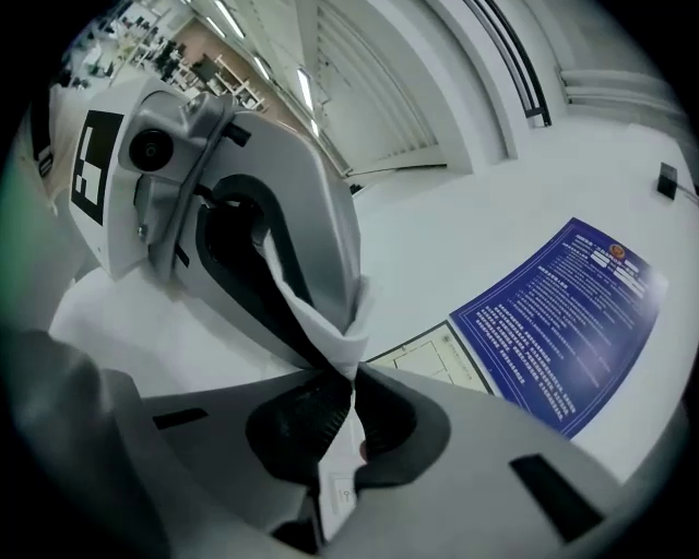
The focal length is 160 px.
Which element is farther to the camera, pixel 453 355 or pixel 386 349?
pixel 386 349

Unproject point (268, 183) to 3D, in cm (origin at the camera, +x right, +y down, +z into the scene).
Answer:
(-3.8, -4.3, 6.2)

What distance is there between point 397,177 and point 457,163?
0.830 m

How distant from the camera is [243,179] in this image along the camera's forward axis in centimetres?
6.2

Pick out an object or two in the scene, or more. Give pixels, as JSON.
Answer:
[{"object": "blue poster", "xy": [569, 318]}]

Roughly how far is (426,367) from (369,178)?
338.6cm

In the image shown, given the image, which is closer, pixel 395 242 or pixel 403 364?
pixel 403 364

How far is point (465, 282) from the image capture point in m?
0.339

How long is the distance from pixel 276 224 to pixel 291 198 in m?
0.014

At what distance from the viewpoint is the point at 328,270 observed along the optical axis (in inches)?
2.82

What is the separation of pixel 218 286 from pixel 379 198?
4.557 ft

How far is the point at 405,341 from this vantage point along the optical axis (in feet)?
1.089

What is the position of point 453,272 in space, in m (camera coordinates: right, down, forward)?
(0.247, -0.020, 0.378)

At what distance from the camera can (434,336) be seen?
302mm

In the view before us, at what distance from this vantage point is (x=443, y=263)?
416 mm

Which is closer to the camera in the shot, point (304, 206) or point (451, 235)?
point (304, 206)

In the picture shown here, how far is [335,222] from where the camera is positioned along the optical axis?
0.219 feet

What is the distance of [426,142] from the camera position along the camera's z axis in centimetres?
119.6
